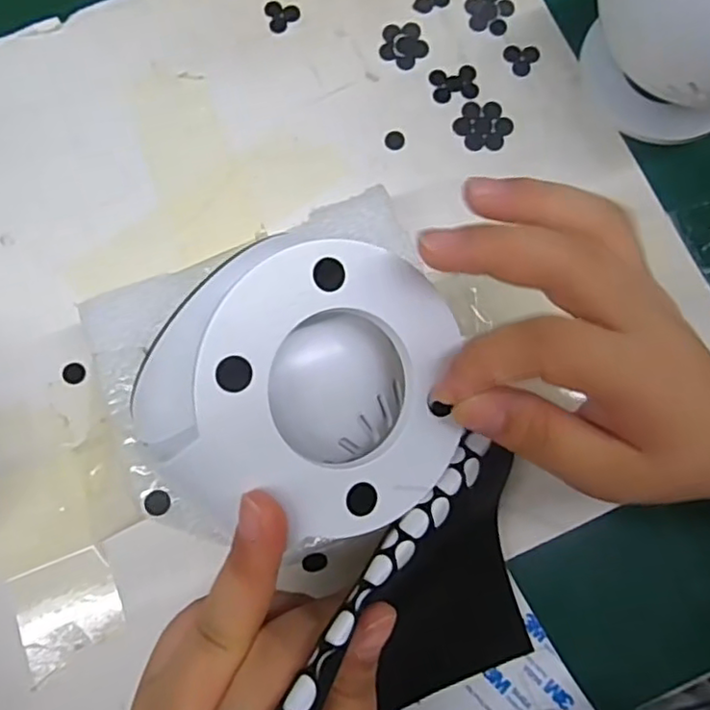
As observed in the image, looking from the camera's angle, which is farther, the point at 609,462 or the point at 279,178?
the point at 279,178

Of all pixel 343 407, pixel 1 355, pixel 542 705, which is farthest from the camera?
pixel 1 355

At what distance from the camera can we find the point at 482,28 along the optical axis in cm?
34.3

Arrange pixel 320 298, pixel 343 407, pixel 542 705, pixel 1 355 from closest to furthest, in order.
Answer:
pixel 320 298 → pixel 343 407 → pixel 542 705 → pixel 1 355

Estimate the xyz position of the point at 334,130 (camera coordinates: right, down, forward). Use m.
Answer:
(-0.011, -0.118, 0.329)

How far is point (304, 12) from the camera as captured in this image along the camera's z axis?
0.34 m

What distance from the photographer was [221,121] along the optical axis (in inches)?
12.91

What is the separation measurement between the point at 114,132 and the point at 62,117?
2.9 centimetres

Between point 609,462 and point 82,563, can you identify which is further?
point 82,563

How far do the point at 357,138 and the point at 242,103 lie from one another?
6.3cm

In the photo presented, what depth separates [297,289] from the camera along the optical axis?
0.18m

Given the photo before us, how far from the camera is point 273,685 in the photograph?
0.549 ft

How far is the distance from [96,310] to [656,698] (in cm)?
29.9

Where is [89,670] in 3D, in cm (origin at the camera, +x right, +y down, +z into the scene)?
(-11.5, 13.7, 27.3)

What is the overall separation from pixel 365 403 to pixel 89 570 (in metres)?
0.17

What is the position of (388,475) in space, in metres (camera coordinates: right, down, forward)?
(0.010, 0.037, 0.191)

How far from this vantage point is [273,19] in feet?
1.12

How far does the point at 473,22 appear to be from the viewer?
343 mm

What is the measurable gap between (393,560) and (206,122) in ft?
0.81

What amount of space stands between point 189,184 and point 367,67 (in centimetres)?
11.5

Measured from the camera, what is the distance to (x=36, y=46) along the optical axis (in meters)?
0.33

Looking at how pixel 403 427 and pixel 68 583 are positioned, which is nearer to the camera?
pixel 403 427

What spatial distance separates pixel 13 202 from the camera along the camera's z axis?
318mm
